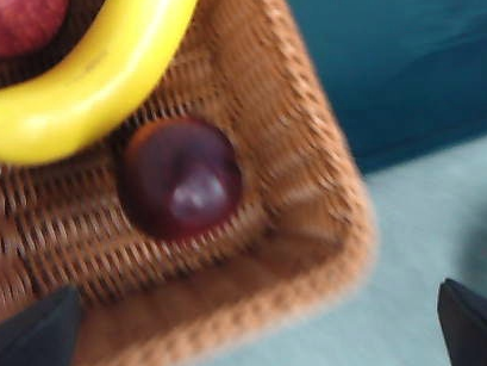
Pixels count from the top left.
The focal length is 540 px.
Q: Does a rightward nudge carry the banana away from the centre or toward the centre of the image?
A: toward the centre
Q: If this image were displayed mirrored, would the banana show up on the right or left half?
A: right
